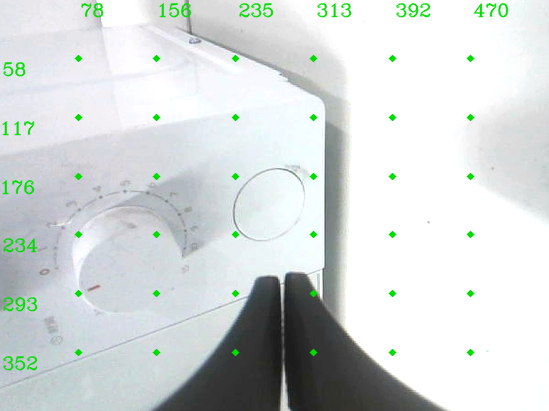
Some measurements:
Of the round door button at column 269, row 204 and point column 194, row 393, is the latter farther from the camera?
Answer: no
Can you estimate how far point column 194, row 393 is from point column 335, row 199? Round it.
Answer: About 6 in, straight-line.
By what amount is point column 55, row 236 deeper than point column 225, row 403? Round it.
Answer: Close to 4 in.
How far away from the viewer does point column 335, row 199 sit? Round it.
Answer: It's roughly 9 in from the lens.
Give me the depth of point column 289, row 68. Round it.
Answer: It's 10 in away.
